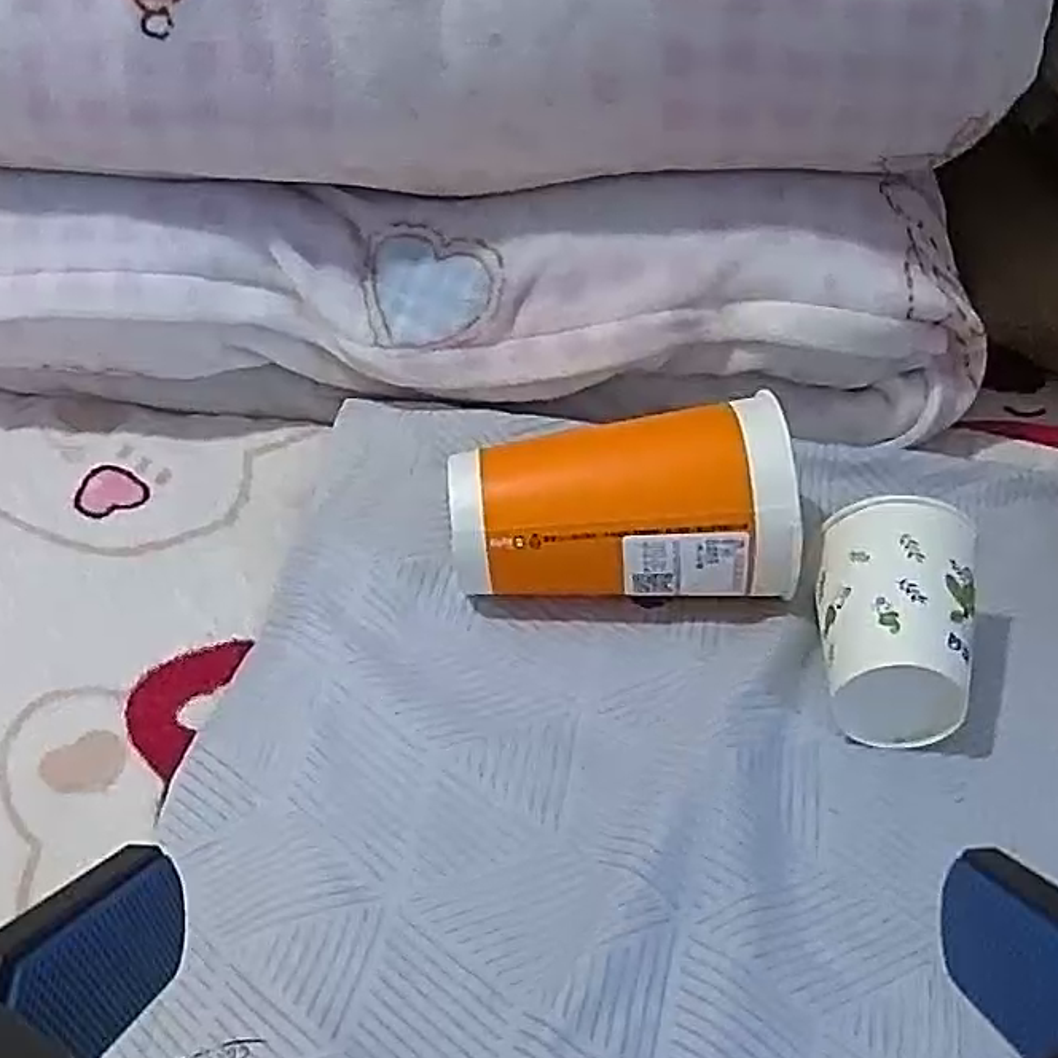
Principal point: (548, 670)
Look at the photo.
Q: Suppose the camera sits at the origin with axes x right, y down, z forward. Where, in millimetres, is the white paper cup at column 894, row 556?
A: (128, -10, 431)
